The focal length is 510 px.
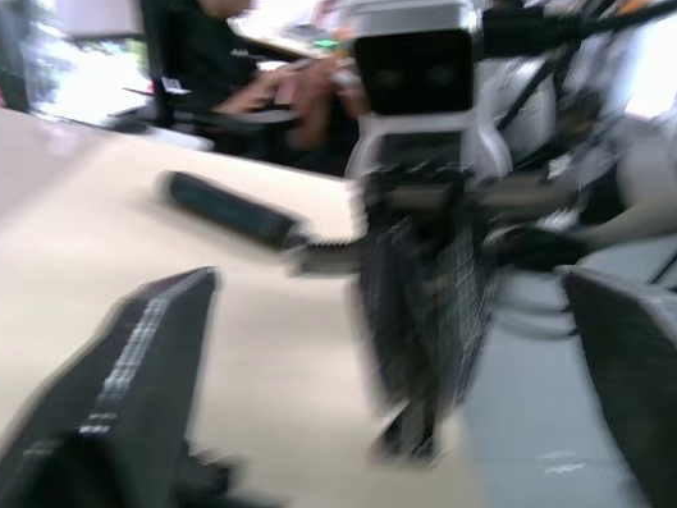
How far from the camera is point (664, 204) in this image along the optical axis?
1.011ft

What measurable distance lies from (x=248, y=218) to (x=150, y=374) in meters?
0.45

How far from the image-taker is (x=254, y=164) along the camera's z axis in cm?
69.5

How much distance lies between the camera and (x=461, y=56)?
0.16 meters

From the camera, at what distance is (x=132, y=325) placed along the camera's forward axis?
0.232ft

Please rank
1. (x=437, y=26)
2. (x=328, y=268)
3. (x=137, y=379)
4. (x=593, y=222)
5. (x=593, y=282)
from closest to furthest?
(x=137, y=379), (x=593, y=282), (x=437, y=26), (x=328, y=268), (x=593, y=222)

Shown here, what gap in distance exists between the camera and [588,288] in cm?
9.1

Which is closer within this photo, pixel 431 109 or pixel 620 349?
pixel 620 349

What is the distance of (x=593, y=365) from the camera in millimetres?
89

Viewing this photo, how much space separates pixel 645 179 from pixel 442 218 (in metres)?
0.22

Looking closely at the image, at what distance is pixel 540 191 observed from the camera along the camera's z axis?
0.581 feet

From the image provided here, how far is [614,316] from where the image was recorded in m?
0.08

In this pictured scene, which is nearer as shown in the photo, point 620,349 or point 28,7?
point 620,349

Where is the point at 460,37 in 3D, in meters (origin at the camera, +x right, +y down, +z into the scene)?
(0.036, -0.065, 0.149)

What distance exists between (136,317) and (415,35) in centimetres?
11.9

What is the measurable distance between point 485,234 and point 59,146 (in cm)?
62.6

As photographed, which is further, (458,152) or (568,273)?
(458,152)

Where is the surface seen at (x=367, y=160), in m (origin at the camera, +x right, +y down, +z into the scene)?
(0.011, -0.035, 0.190)

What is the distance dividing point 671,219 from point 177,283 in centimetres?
32.4

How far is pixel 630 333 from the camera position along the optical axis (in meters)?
0.08

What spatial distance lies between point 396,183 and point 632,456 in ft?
0.39

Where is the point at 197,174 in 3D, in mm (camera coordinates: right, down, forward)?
(-175, -99, 631)

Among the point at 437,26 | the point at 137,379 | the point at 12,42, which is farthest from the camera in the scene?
the point at 12,42
